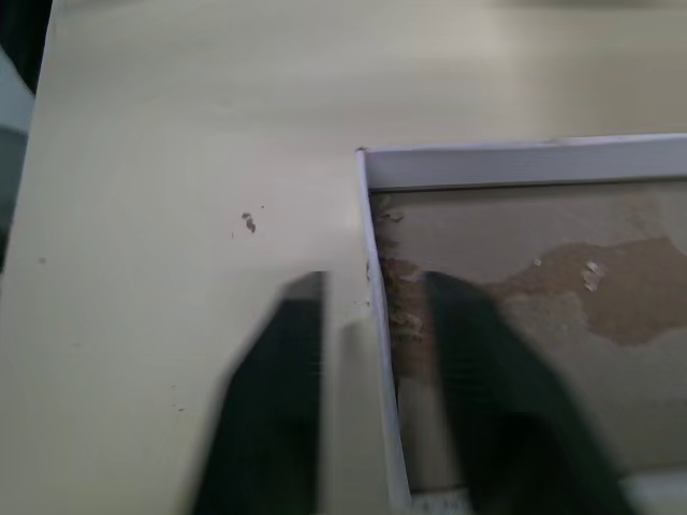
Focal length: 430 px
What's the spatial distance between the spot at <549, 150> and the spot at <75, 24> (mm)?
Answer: 208mm
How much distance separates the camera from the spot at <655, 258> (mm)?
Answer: 135mm
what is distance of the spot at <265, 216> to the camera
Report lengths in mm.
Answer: 140mm
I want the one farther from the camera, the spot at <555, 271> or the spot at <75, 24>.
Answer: the spot at <75, 24>
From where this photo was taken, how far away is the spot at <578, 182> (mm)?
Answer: 147mm
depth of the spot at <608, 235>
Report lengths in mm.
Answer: 138mm
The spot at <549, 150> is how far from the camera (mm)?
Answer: 134mm
